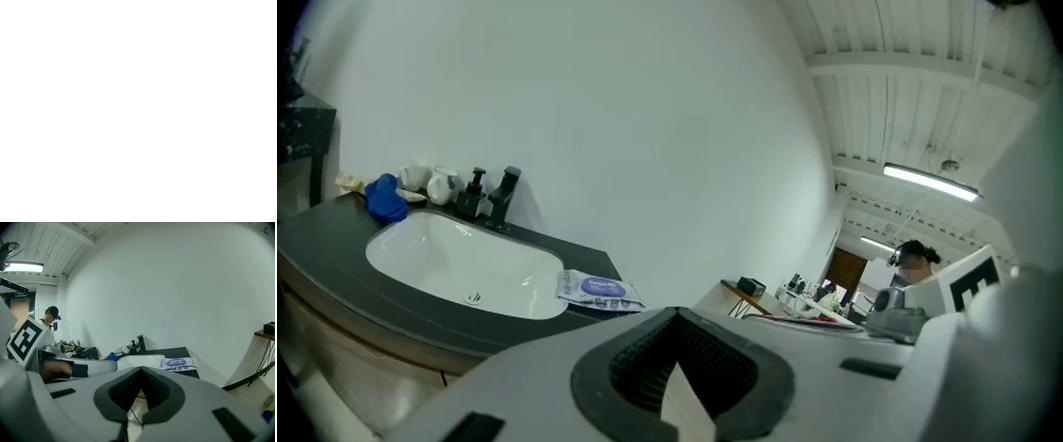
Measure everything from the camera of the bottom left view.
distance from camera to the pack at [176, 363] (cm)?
37.3 cm

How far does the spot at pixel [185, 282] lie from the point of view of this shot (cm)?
51.9 cm

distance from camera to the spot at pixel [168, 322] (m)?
0.644 m

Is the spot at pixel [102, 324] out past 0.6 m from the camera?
yes

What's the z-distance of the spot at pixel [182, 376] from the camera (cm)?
6.9 cm

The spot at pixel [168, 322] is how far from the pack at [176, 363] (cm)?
38.5 cm

